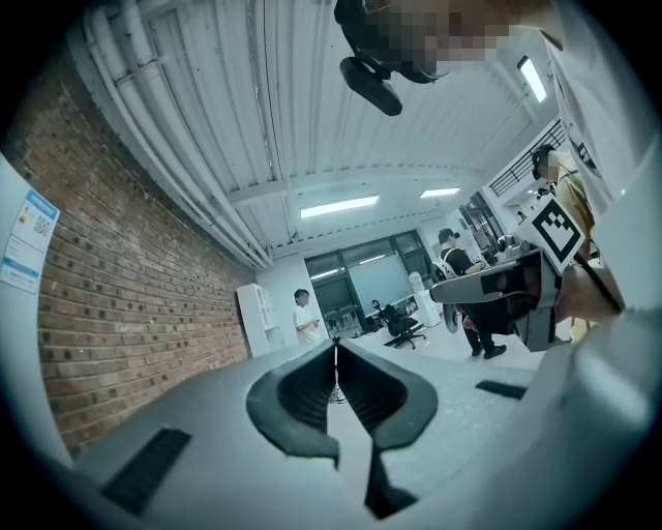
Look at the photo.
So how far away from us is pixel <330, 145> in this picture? About 1529 millimetres from the camera.
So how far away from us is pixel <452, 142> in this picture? About 1760 millimetres from the camera.
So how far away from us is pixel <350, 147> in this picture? About 1623 millimetres from the camera.
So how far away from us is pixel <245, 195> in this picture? About 1615 millimetres from the camera.
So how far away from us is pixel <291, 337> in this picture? About 2829 millimetres from the camera.
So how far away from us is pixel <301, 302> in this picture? About 2264 millimetres from the camera.
